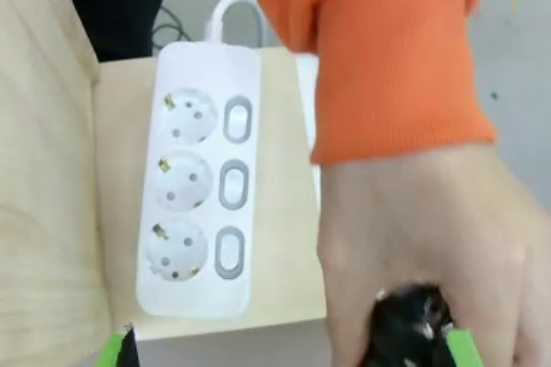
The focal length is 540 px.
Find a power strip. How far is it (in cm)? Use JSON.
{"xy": [193, 272], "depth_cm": 31.4}
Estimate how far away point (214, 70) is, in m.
0.34
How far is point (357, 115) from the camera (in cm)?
19.2
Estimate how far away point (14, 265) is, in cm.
17.7
